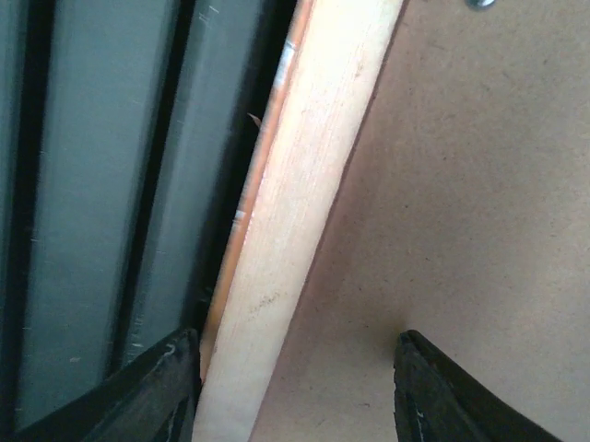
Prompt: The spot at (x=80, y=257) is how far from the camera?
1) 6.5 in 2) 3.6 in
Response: 2

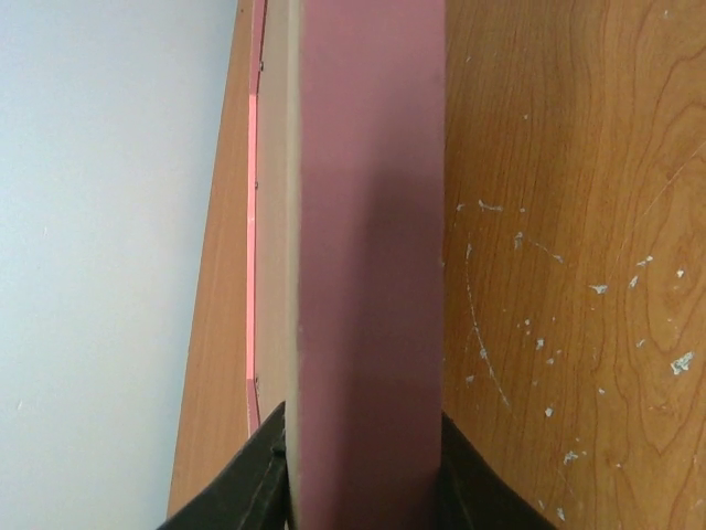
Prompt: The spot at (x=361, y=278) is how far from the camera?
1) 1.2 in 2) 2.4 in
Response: 2

